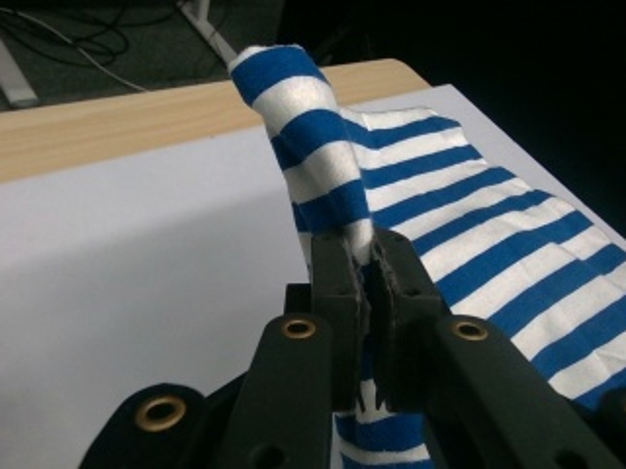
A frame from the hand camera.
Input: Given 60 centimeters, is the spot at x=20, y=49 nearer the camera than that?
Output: No.
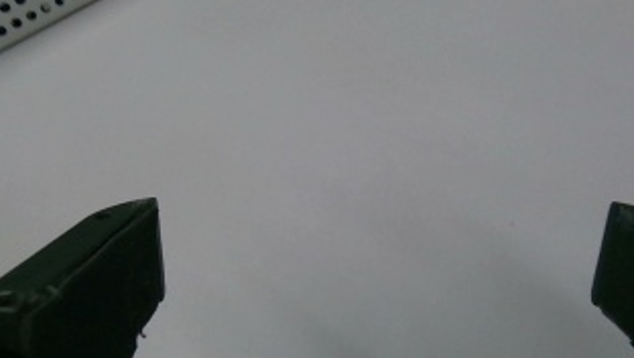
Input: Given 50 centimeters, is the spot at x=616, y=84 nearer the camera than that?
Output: Yes.
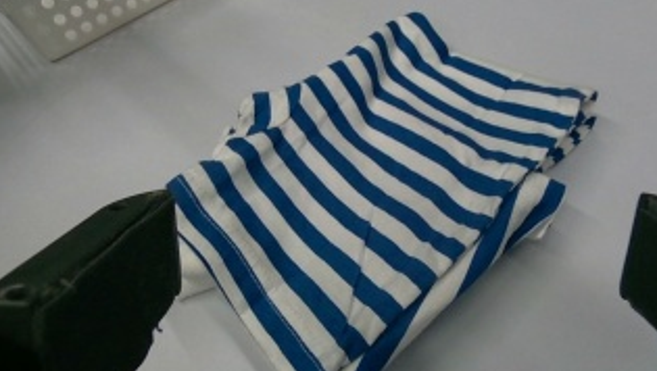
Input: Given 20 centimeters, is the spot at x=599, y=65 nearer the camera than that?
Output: No.
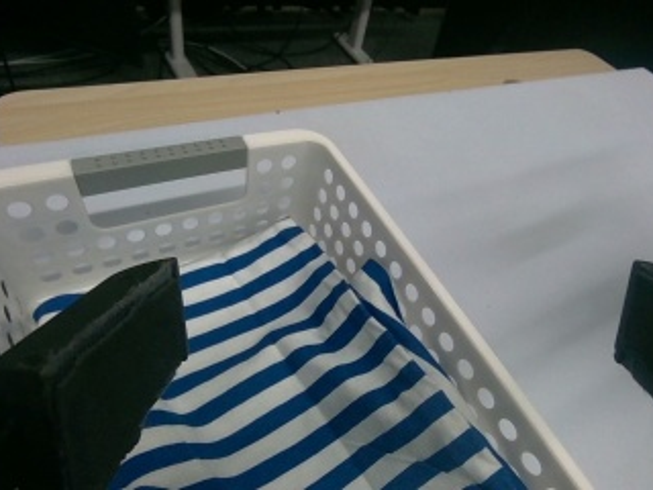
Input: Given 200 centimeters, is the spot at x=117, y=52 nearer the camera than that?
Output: Yes.
